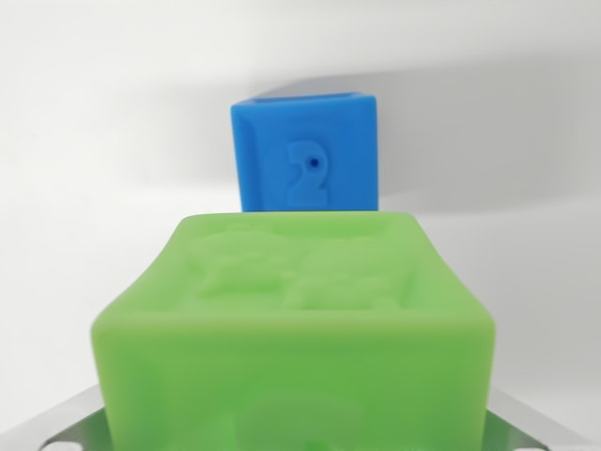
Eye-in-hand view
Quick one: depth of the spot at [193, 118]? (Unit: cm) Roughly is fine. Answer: 23cm
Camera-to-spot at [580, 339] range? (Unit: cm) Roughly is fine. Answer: 26cm
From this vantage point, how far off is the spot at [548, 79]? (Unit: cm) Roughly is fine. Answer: 22cm
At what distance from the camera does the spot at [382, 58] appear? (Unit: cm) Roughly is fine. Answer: 22cm
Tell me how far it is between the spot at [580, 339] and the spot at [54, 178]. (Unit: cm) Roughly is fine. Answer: 29cm
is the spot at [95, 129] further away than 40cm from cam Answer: no
